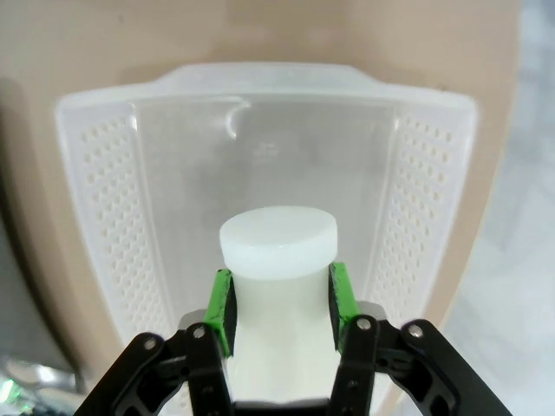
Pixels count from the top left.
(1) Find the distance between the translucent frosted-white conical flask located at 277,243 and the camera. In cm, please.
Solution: It's about 12.6 cm away.
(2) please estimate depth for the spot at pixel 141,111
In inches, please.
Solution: 7.6 in.
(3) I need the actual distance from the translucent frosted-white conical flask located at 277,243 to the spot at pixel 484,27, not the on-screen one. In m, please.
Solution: It's about 0.223 m.
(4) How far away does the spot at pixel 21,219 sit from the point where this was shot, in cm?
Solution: Around 22.8 cm.
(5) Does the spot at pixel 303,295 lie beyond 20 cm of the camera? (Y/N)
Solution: N
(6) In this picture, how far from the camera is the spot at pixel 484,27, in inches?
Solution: 6.7 in or so.
